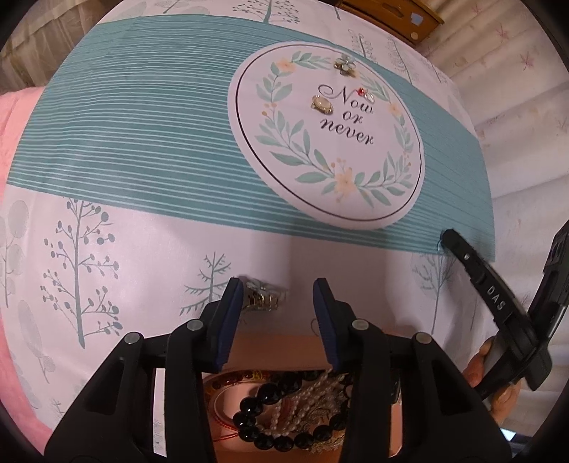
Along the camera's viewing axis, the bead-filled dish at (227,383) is 0.111 m out.
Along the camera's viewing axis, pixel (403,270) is 0.167 m out.
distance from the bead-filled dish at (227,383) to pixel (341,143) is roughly 0.197 m
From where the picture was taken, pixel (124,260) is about 0.113 m away.
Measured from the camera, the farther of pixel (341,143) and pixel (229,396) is pixel (341,143).
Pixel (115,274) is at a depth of 0.110 m.
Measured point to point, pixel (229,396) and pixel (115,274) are 0.113 m apart.
